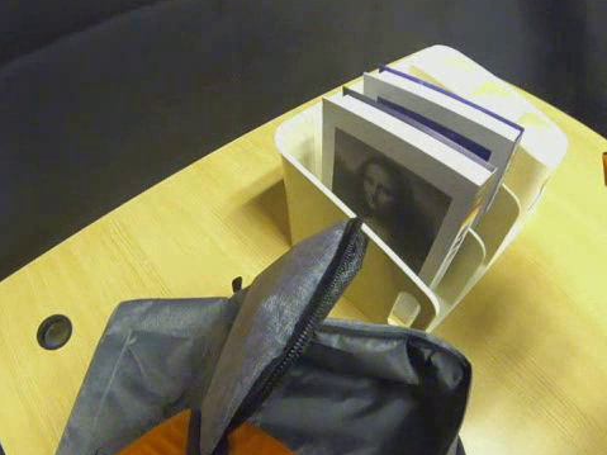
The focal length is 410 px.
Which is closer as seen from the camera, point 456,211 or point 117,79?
point 456,211

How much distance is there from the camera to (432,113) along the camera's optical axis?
0.373m

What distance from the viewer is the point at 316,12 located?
0.578m

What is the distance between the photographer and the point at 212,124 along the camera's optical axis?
606 millimetres

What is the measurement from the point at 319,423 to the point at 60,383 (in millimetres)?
333

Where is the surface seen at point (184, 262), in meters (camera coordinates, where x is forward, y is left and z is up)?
(0.540, 0.164, -0.056)

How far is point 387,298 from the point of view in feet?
1.393

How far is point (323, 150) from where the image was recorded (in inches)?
17.21

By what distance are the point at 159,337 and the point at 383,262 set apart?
0.862 ft

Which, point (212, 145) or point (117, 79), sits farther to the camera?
point (212, 145)

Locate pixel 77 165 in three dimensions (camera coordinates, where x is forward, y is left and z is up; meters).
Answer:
(0.467, 0.292, 0.099)

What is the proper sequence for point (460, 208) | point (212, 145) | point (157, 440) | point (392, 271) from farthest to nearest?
point (212, 145) → point (392, 271) → point (460, 208) → point (157, 440)

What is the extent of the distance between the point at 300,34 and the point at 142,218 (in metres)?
0.427

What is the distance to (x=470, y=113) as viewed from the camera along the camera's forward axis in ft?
1.139

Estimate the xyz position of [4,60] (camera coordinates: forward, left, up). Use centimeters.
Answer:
(28.7, 27.8, 20.0)

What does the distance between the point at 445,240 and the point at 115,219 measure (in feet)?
1.593

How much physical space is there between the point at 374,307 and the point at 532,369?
0.235m

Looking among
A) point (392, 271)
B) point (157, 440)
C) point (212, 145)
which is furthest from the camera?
point (212, 145)

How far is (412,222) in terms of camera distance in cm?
38.3

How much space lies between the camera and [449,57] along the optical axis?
0.517 metres

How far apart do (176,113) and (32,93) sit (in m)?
0.221

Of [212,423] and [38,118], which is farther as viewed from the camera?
[38,118]

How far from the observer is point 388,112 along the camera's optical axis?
0.352 metres
